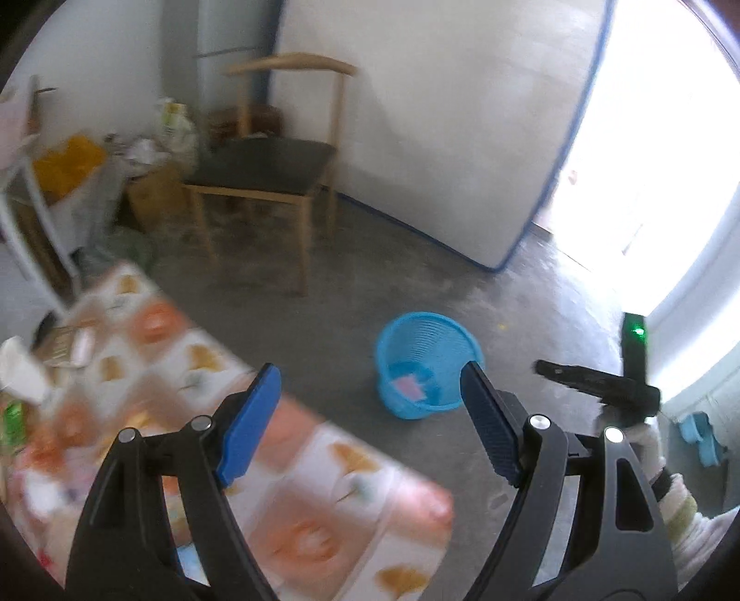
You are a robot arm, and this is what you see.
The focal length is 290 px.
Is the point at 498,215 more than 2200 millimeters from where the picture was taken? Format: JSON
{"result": false}
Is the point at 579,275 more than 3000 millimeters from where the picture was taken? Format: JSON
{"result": false}
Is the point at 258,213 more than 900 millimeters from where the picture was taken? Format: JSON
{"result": true}
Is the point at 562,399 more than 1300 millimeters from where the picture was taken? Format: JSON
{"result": false}
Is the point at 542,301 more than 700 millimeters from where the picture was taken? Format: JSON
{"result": true}
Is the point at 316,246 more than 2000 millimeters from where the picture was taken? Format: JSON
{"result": false}
